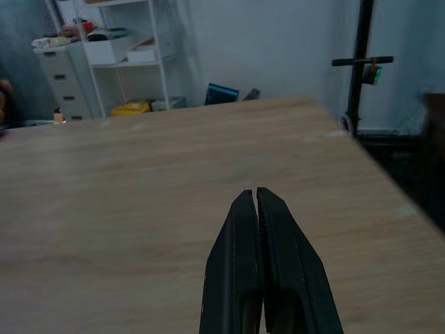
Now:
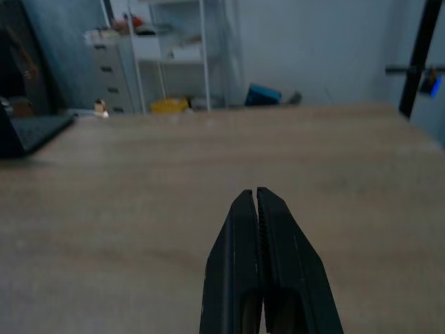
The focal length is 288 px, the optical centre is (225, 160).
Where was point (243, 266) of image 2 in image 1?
on the gripper
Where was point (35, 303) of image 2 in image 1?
out of view
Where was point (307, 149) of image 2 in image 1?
[226, 145]
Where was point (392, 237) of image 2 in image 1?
hidden
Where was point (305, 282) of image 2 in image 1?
on the gripper
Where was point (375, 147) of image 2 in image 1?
[289, 138]
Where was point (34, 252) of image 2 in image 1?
out of view
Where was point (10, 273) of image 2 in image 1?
out of view
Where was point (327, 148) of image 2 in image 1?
[245, 142]
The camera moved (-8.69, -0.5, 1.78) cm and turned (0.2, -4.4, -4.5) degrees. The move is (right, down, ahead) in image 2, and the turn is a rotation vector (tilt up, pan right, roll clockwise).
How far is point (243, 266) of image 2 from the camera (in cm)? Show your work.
Same point in image 1: it moves with the camera, so can't triangulate
Depth ≈ 6.8 cm
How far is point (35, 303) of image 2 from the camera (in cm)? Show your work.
Same point in image 1: out of view, so can't triangulate
Depth ≈ 24.4 cm
